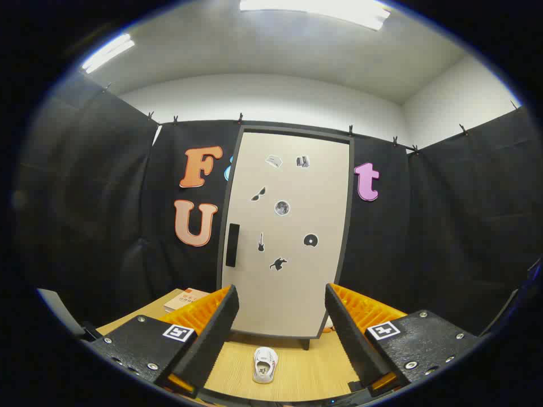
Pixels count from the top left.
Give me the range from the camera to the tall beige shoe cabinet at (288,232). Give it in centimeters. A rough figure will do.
about 52 centimetres

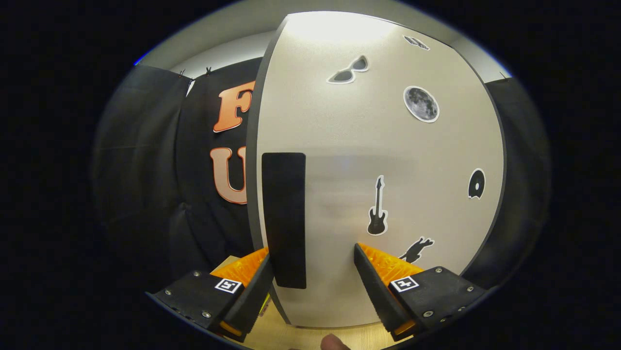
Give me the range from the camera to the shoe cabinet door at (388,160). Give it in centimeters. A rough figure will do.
about 13 centimetres

